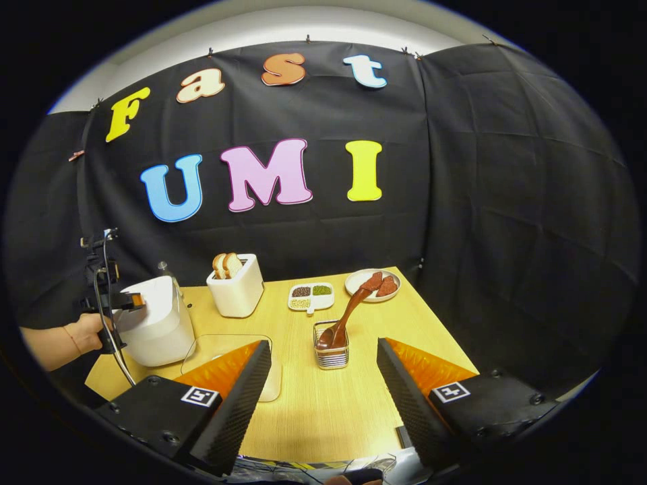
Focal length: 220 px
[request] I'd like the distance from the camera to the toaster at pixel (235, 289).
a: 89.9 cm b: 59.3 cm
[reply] b
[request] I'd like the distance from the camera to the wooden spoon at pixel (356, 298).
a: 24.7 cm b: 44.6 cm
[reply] b
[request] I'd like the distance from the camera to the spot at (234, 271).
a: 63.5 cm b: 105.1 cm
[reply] a
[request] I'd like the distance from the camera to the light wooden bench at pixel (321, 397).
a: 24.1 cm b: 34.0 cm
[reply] b
